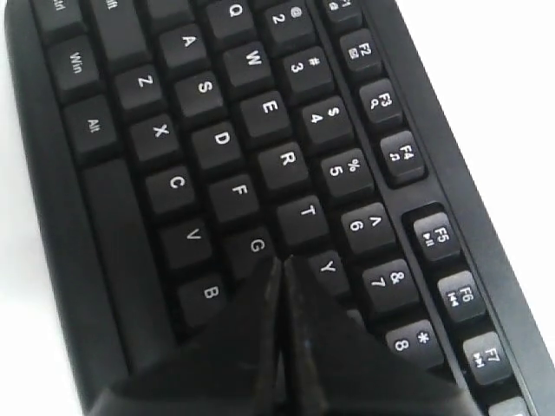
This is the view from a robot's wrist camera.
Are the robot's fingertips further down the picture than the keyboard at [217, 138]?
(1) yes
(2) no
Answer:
(1)
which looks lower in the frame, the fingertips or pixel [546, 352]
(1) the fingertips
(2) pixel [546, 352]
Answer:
(2)
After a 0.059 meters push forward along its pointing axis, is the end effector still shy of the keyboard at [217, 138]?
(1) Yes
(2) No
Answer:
(2)
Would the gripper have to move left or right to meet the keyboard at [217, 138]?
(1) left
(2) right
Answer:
(1)
